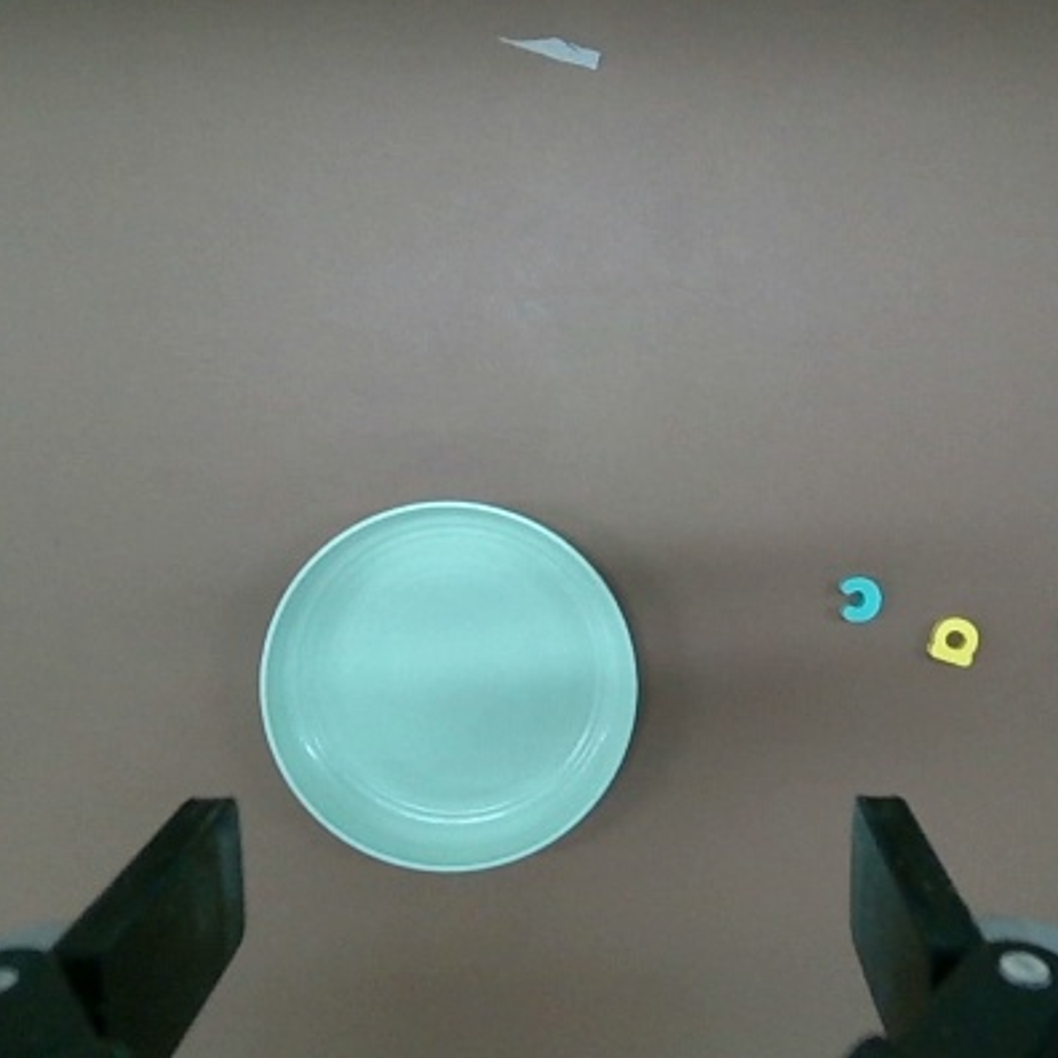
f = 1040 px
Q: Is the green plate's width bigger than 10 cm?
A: Yes.
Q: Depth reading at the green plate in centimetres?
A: From the viewpoint of this photo, the green plate is 56.5 cm away.
